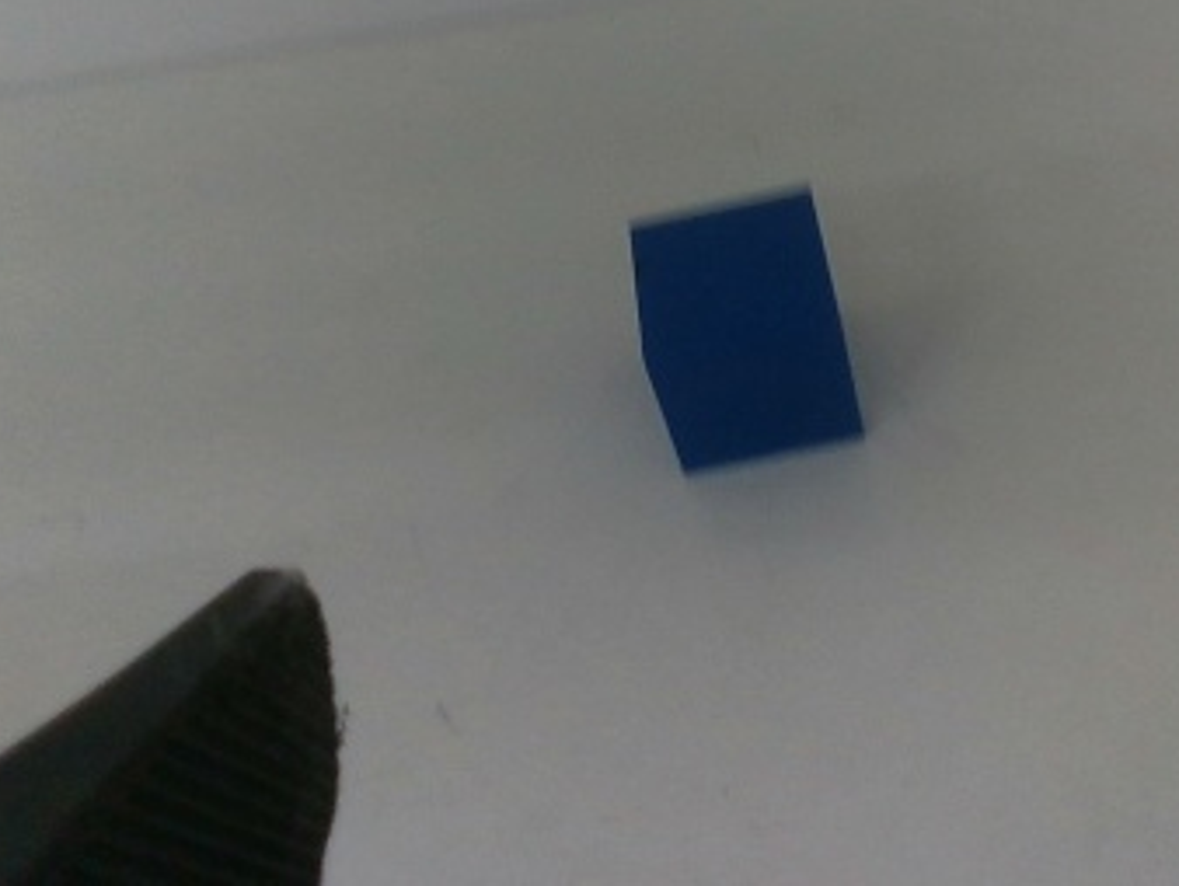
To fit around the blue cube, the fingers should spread forty-nine millimetres.
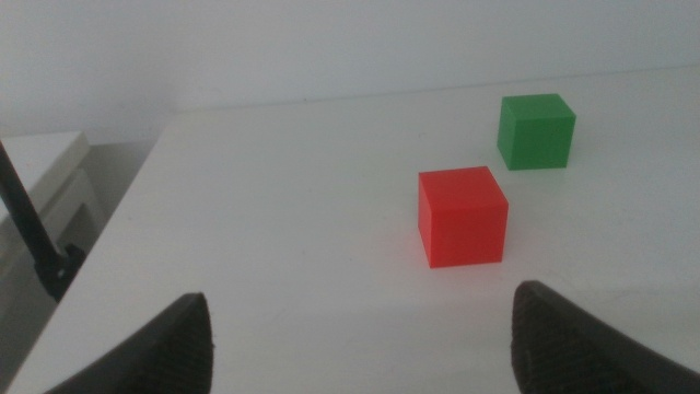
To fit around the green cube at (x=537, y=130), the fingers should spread sixty-six millimetres.
